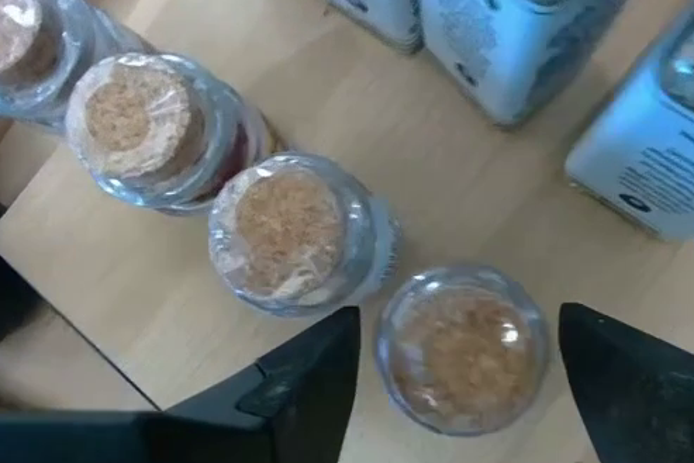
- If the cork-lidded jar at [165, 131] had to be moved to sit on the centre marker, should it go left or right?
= right
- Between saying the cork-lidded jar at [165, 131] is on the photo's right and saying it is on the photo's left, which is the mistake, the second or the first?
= the first
